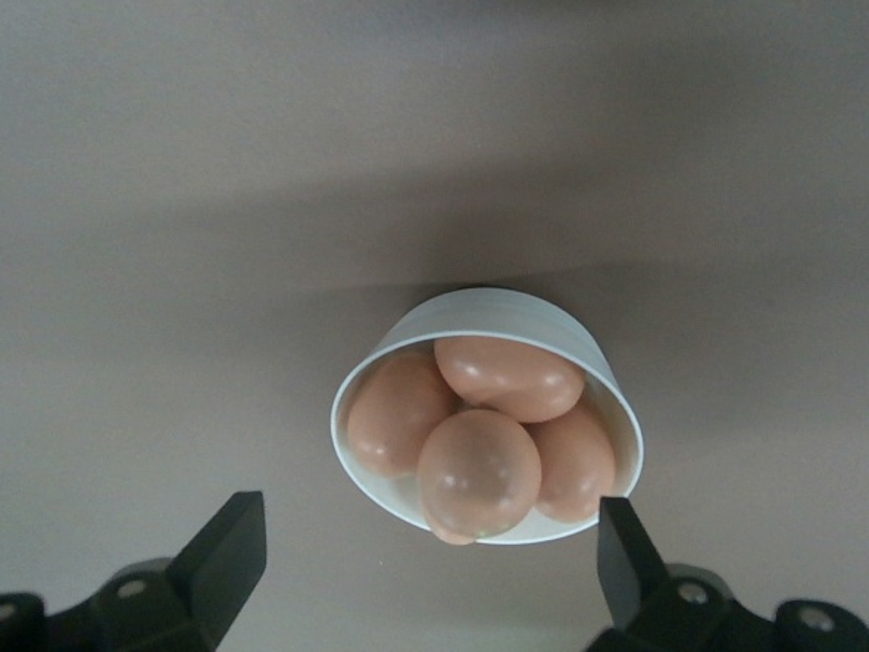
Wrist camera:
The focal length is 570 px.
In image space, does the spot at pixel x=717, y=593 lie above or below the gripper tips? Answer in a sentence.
The spot at pixel x=717, y=593 appears below the gripper tips in the image.
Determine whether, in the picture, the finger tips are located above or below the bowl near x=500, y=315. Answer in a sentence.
The finger tips appear below the bowl near x=500, y=315 in the picture.
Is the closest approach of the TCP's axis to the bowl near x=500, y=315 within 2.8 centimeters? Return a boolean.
False
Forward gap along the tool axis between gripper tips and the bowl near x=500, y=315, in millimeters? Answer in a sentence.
The gripper's remaining advance to be level with the bowl near x=500, y=315 is 39 millimeters.
